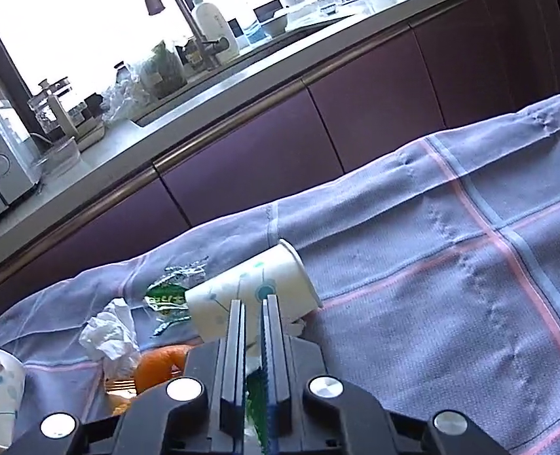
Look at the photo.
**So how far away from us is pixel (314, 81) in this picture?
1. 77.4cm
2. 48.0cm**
1

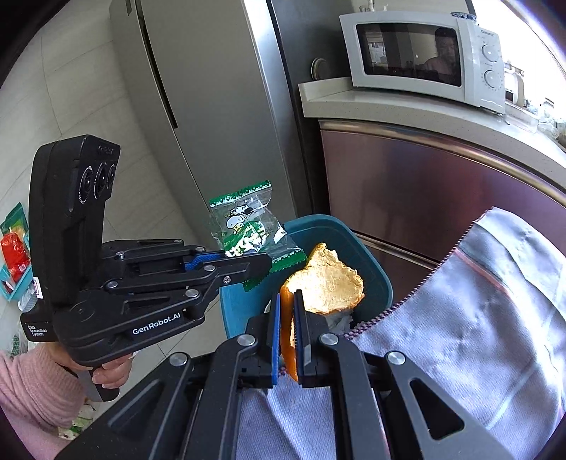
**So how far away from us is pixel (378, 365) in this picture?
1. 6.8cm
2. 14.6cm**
1

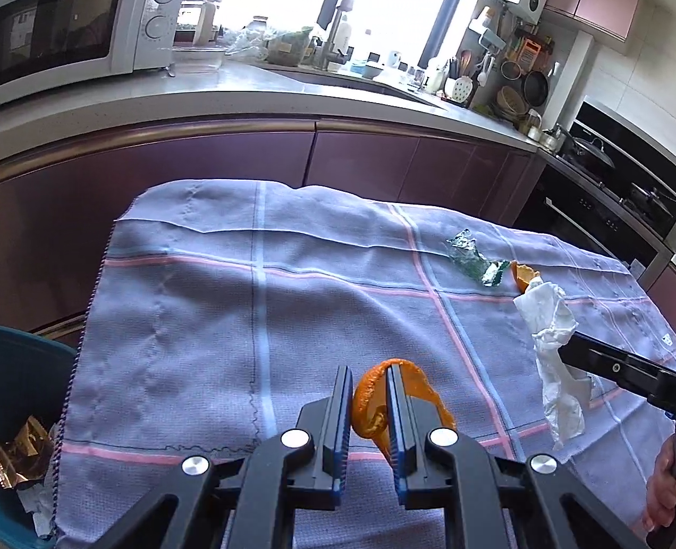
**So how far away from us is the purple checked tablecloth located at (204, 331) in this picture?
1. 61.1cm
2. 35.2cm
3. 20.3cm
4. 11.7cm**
3

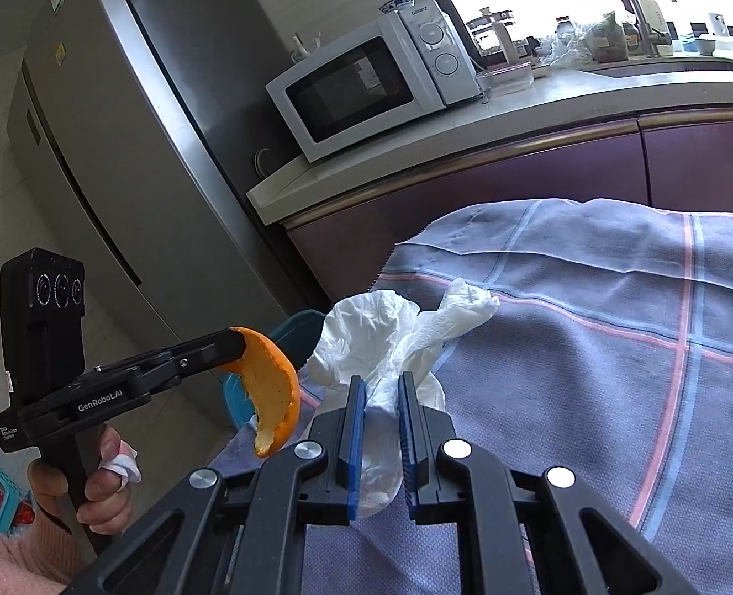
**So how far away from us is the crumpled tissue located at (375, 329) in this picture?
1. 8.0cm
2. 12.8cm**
2

